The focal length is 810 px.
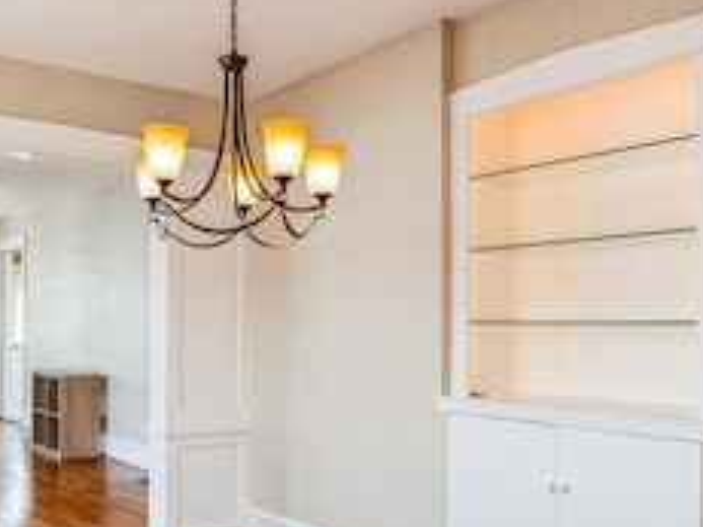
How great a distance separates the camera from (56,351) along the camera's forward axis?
8884 millimetres

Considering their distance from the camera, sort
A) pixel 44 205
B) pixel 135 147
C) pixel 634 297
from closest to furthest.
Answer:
1. pixel 634 297
2. pixel 135 147
3. pixel 44 205

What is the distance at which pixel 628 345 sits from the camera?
3892mm

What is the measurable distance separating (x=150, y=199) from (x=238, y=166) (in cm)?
35

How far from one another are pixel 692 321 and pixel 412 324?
124 centimetres

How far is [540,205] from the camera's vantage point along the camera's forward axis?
4.24 m

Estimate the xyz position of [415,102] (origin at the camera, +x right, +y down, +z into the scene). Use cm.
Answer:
(27, -80, 435)

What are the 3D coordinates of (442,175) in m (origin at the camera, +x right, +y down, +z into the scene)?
(0.40, -0.41, 4.21)

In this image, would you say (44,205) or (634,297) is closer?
(634,297)

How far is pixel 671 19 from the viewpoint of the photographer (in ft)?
11.6

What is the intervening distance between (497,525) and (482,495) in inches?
6.0

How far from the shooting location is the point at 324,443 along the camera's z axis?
4.67 metres

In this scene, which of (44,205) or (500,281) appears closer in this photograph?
(500,281)

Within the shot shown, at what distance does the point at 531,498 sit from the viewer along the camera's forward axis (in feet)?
12.2

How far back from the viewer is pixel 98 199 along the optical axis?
8.20 m

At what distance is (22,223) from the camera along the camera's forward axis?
387 inches

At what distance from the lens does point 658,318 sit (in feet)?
12.2

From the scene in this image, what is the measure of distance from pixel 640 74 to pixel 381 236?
1.39 m

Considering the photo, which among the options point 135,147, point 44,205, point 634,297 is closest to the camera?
point 634,297

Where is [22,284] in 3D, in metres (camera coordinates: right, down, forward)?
(-4.22, 0.27, 9.74)

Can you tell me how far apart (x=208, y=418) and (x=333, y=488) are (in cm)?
92

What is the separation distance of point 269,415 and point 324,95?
196cm

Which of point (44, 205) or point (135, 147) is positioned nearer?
point (135, 147)
